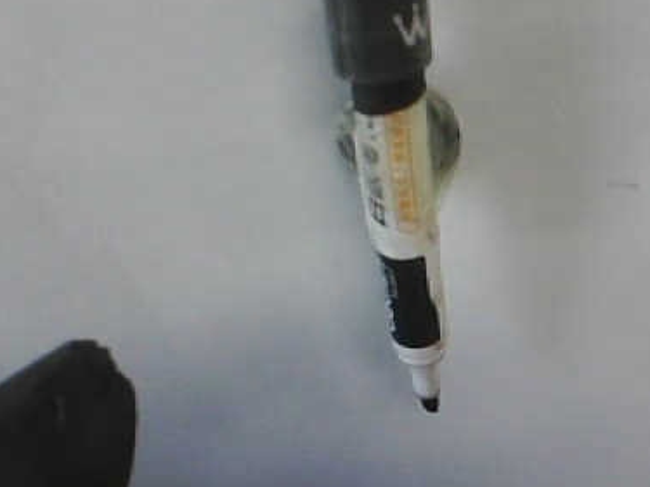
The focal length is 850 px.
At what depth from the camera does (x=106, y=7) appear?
0.674ft

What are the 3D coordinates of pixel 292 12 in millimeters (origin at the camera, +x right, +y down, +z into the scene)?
(-8, -54, 198)

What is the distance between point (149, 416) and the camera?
0.283 meters

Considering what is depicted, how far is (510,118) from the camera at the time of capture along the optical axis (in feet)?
0.672

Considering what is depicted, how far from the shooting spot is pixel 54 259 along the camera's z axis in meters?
0.250

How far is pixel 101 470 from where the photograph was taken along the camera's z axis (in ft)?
0.348

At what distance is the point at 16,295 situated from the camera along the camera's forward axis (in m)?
0.260

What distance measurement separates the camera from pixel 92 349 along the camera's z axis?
0.359 feet

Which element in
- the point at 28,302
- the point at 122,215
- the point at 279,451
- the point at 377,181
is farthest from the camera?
the point at 279,451

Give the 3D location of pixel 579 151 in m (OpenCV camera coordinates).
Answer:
(0.063, -0.023, 0.207)

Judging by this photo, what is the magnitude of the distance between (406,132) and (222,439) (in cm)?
14.9

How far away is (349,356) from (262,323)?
0.028m

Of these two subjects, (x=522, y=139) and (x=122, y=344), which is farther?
(x=122, y=344)

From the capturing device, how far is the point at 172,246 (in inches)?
9.52

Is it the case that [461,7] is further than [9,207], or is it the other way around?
[9,207]

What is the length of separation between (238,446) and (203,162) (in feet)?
0.351

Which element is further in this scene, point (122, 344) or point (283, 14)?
point (122, 344)

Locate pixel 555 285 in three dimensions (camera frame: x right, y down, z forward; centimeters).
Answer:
(6.4, 1.2, 23.0)

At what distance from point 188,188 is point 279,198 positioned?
0.96 inches

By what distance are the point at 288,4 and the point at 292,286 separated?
8.2 centimetres

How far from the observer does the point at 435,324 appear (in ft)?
0.664

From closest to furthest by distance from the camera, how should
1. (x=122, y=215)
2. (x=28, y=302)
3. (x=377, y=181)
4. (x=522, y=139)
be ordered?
(x=377, y=181) < (x=522, y=139) < (x=122, y=215) < (x=28, y=302)

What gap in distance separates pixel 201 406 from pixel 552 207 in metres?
0.130
